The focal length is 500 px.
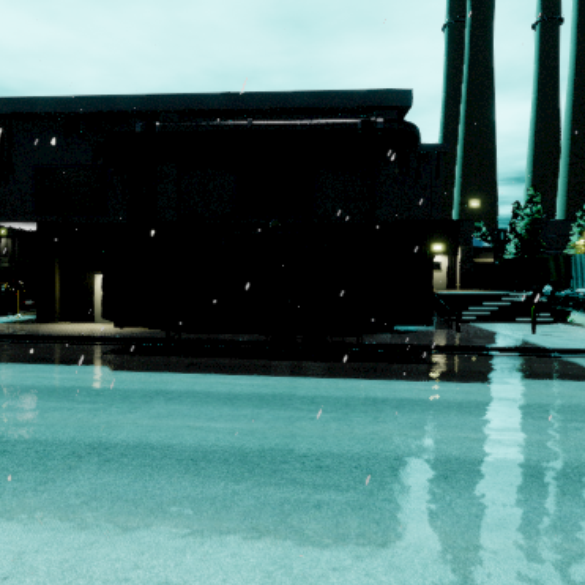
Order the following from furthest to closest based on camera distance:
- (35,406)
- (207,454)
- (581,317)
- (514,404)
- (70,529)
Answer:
(581,317) > (514,404) > (35,406) > (207,454) > (70,529)

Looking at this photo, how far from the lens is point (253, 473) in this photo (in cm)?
730

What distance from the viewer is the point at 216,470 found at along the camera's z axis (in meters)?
7.35

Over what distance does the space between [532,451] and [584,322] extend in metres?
26.0

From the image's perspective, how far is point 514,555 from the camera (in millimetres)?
5499

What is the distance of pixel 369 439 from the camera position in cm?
904

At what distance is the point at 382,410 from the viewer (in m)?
10.9

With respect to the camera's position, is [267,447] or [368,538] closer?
[368,538]

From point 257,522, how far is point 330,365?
33.6 ft

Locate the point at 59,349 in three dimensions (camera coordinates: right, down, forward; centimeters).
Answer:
(-851, 209, 1764)

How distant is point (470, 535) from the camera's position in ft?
19.3

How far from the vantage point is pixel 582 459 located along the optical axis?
27.7 feet

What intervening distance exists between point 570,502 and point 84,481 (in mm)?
6428

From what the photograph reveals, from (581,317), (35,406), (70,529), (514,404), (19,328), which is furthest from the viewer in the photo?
(581,317)

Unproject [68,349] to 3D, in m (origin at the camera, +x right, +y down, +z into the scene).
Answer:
(-8.18, 2.10, 17.70)

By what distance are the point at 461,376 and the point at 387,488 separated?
8573mm

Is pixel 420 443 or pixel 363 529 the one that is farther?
pixel 420 443

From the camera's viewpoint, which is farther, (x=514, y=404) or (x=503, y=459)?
(x=514, y=404)

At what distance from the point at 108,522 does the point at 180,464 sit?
6.13 ft

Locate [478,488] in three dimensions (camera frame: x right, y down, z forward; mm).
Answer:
(2502, 2686, 7171)

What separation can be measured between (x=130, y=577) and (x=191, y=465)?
2771mm

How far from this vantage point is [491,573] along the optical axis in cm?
516

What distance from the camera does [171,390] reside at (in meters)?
12.1
